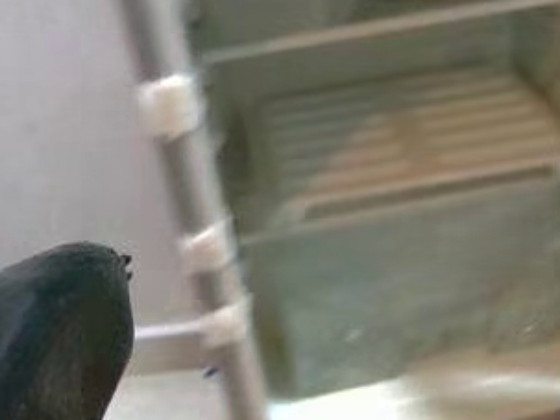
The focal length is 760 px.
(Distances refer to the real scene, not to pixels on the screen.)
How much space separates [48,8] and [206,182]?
18.69 inches

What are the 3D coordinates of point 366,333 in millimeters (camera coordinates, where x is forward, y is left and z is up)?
(791, -92, -131)

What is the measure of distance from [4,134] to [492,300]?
641 mm

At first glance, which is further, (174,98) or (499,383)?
(499,383)

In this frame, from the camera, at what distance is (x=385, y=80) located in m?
0.889

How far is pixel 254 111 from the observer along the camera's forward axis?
2.860ft

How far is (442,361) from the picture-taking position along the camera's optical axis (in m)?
0.822

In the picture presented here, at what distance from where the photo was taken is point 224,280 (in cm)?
60.1

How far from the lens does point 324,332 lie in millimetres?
777

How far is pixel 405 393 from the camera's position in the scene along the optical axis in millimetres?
801

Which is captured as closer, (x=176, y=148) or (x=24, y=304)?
(x=24, y=304)

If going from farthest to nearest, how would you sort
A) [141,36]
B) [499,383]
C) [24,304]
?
[499,383], [141,36], [24,304]

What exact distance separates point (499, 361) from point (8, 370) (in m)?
0.806

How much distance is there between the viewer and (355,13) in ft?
2.059

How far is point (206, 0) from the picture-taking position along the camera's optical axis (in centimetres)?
60.2

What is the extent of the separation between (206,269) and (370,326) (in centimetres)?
26.4

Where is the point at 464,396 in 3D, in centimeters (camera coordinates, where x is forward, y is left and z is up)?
(78.6, -19.6, -19.8)

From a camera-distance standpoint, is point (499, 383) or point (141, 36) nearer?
point (141, 36)

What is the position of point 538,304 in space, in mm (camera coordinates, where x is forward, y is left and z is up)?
(809, -282, -103)

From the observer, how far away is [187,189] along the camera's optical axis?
54.8cm

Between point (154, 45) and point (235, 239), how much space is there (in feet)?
0.721

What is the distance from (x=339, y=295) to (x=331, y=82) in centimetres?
27.7

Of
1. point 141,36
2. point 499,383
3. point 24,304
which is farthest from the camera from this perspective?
point 499,383
